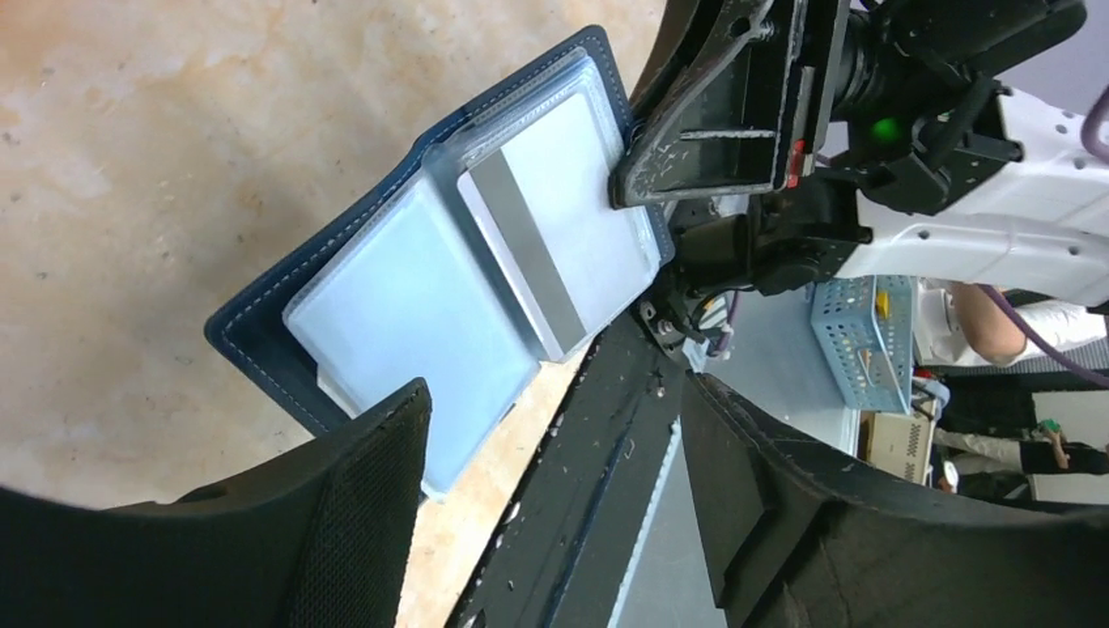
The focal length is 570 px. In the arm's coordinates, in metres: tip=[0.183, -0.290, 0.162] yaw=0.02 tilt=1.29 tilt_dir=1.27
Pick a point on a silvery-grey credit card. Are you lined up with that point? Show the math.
Silvery-grey credit card: at (549, 223)
Going straight down, the gripper lands at: (309, 421)
Gap right in the image ~ 0.019 m
Gap up in the image ~ 0.062 m
Image right, in the arm's axes = (cos(yaw), sin(yaw)) = (cos(0.02), sin(0.02)) = (1.000, 0.020)
Image up, in the arm's axes = (-sin(yaw), cos(yaw)) = (-0.020, 1.000)
Move = gap right * image right + gap up * image up = 0.019 * (1.000, 0.020) + 0.062 * (-0.020, 1.000) = (0.018, 0.062) m
Goal = tip + move = (0.183, -0.290) + (0.018, 0.062) = (0.201, -0.228) m
Length of the move = sqrt(0.018**2 + 0.062**2) = 0.065 m
Lined up (within 0.02 m)? 0.065 >= 0.02, so no
